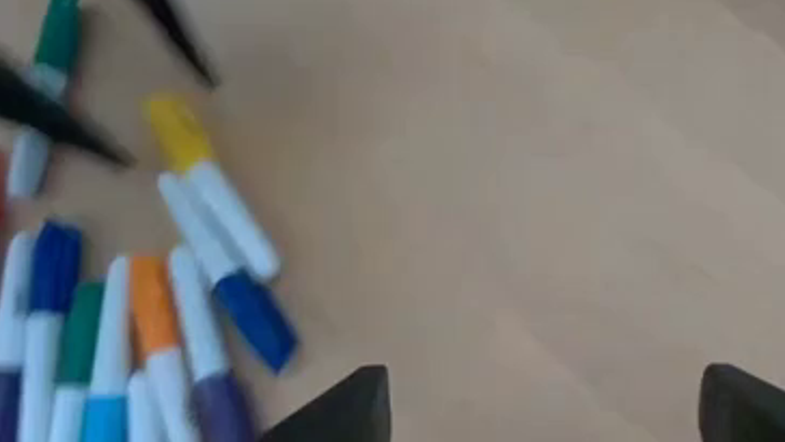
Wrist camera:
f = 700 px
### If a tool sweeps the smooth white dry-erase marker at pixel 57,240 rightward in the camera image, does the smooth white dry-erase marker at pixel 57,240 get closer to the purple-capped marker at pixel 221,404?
yes

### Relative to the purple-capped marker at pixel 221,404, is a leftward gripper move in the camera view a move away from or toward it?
toward

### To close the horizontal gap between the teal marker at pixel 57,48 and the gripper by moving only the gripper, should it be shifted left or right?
left

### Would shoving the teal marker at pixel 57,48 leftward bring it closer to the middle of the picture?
no

